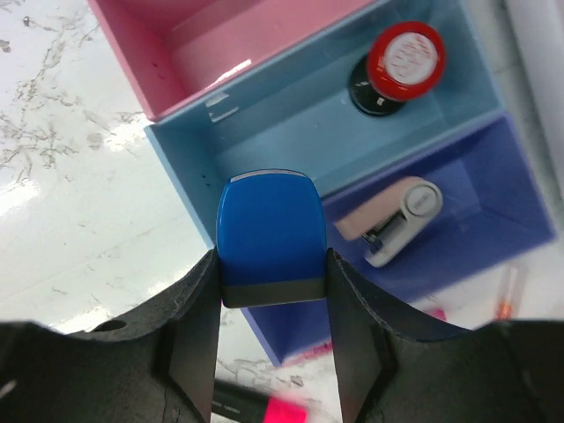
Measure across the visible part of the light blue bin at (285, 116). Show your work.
Actual size: about 16.5 cm
Opposite edges: (173, 180), (476, 42)
Size in the image = sqrt((476 - 173)^2 + (180 - 42)^2) = 333 px
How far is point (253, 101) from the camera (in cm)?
23.3
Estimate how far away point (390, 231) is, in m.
0.227
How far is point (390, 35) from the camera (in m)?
0.160
